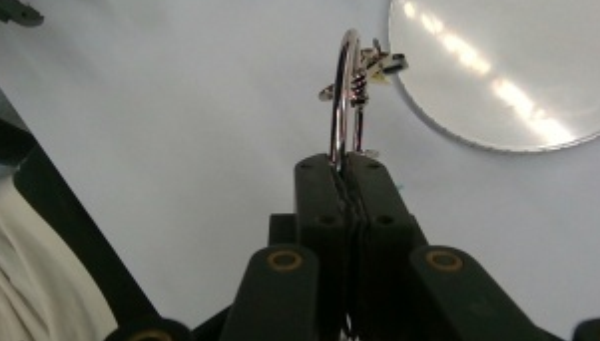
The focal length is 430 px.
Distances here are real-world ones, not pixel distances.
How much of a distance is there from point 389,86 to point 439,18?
5.4 cm

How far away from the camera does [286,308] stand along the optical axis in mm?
61

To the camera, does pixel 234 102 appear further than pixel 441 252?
Yes

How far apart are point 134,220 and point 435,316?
0.339 metres

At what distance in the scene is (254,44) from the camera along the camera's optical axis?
0.335 m

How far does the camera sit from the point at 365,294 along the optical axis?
0.268 ft

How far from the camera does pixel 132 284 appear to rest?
1.456 feet

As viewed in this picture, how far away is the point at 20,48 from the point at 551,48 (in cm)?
44.6

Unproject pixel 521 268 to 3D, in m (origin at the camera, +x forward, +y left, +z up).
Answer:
(0.275, -0.141, -0.062)

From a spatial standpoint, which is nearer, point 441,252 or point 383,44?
point 441,252

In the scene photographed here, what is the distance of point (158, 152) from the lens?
1.172 feet

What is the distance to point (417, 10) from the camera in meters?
0.288

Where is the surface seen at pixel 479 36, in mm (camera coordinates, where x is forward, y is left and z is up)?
(277, -115, 86)

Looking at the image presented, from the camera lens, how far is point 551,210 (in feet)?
0.891

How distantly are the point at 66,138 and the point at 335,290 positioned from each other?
378 mm

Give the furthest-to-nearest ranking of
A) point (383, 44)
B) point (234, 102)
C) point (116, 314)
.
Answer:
point (116, 314) → point (234, 102) → point (383, 44)

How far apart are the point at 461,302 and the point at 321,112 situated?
0.861 feet

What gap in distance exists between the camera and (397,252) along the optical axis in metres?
0.080

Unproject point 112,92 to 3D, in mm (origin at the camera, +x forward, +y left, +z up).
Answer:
(374, 162, 67)

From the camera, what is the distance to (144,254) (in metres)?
0.358

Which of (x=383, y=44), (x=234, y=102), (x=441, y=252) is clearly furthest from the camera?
(x=234, y=102)

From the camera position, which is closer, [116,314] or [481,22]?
[481,22]

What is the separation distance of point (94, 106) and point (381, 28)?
0.830 ft
